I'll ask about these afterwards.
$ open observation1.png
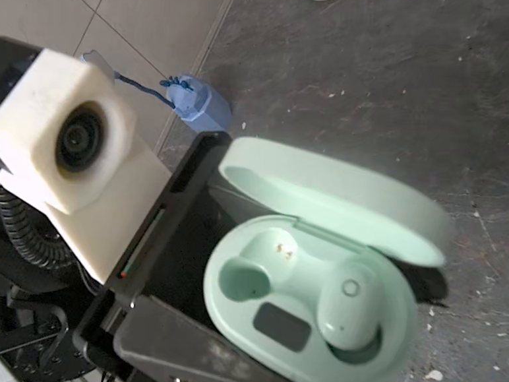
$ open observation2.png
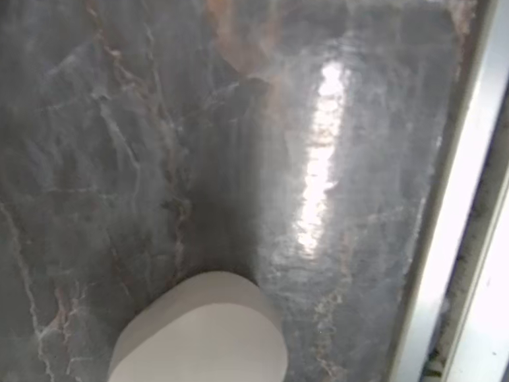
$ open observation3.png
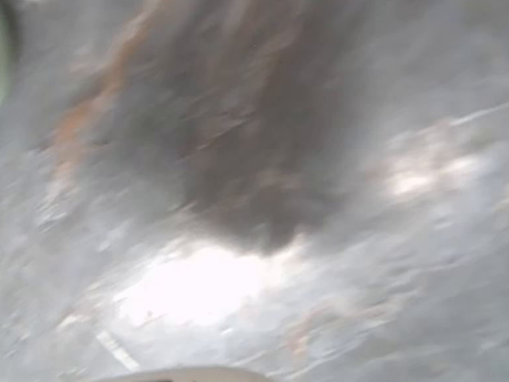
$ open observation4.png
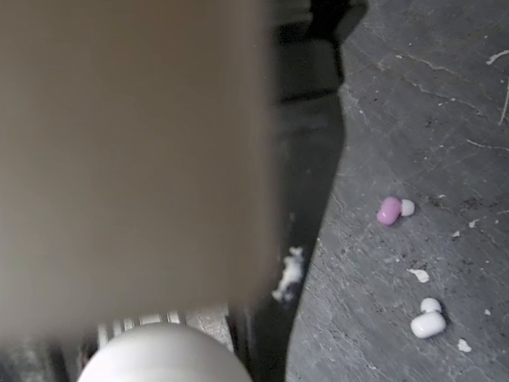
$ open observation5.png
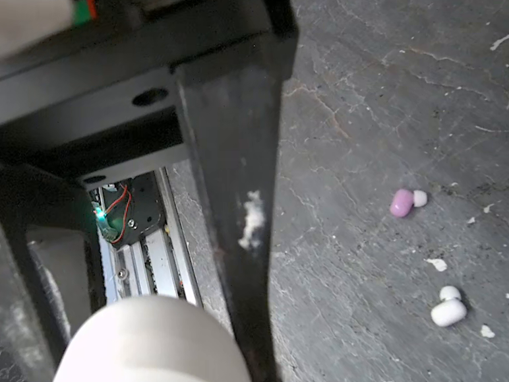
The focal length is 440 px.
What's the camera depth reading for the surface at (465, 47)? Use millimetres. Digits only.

425

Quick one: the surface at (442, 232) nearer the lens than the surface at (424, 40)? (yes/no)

Yes

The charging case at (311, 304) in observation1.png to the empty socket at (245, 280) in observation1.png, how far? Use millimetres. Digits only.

21

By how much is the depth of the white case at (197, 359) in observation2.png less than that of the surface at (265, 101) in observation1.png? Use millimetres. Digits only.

522

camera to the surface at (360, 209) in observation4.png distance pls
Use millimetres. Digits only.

391

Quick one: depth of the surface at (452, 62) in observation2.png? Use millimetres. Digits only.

141

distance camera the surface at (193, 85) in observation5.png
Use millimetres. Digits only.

92

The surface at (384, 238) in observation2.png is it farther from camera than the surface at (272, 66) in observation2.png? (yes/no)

Yes

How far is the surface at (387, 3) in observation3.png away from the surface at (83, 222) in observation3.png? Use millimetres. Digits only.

92

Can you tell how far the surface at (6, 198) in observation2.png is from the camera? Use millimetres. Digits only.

128

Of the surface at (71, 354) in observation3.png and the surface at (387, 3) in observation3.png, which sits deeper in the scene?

surface at (71, 354) in observation3.png

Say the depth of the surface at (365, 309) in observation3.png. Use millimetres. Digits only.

130

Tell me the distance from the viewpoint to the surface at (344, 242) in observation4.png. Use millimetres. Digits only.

384

